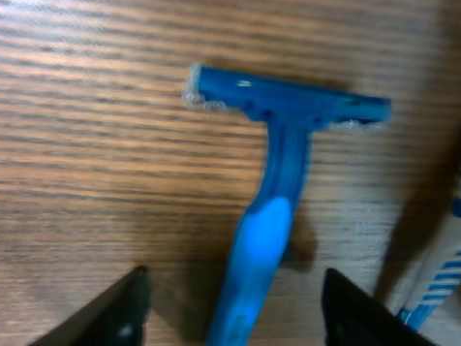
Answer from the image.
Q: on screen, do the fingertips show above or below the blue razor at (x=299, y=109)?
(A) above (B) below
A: (B)
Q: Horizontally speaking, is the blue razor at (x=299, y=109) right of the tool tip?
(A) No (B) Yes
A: (B)
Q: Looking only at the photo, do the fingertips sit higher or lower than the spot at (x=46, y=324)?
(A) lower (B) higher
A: (B)
